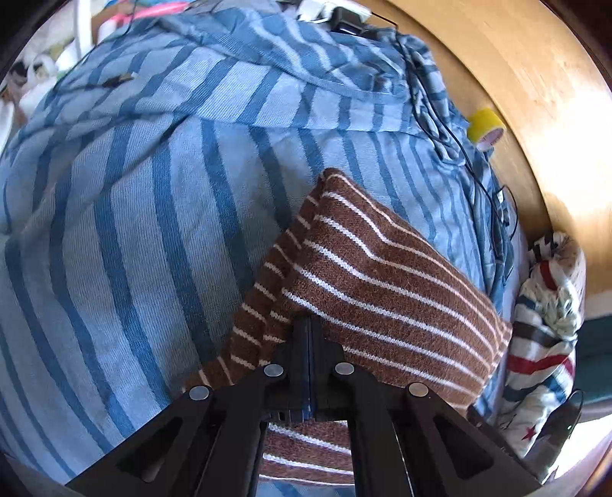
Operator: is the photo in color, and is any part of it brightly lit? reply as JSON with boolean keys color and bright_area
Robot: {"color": true, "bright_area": true}
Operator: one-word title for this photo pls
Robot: Fabrics
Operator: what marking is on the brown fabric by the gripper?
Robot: thin white stripes
Operator: What's the 3D distance the surface at (123, 171) to the surface at (283, 116)? Round it.
Robot: Roughly 5 inches
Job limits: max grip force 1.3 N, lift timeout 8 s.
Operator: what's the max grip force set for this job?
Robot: 1.3 N
Operator: Distance of the surface at (281, 213) from camera < 10 inches? Yes or no?
Robot: Yes
